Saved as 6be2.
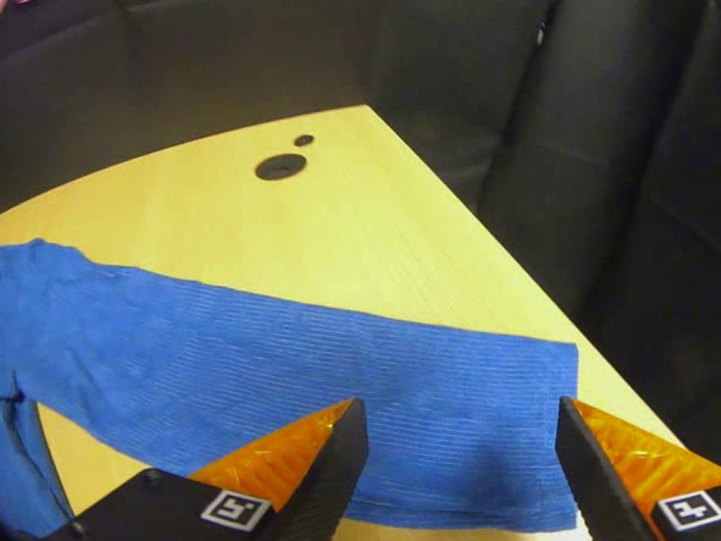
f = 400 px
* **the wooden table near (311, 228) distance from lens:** 11.0 inches.
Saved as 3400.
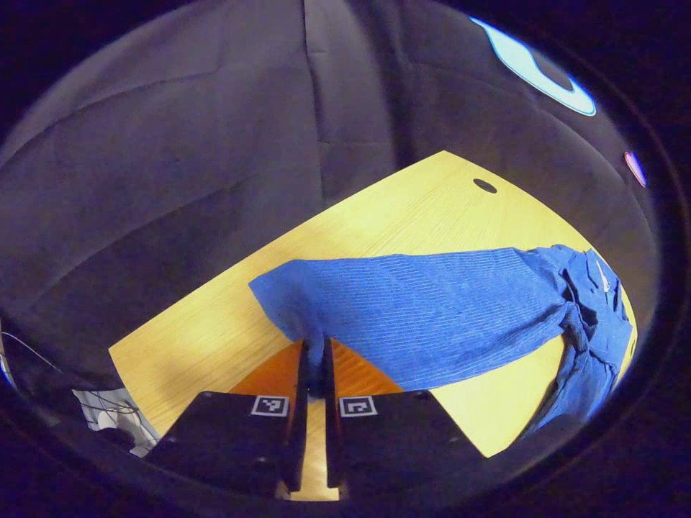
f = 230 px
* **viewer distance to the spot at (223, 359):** 5.0 inches.
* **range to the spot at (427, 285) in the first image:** 8.8 inches.
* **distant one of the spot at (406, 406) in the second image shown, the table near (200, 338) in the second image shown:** The table near (200, 338) in the second image shown.
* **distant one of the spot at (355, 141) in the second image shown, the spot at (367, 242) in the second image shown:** The spot at (355, 141) in the second image shown.
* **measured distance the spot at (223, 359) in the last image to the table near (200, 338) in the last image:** 1.0 inches.
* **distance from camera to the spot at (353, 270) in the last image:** 7.6 inches.
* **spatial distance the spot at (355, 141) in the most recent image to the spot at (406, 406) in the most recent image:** 26.7 inches.
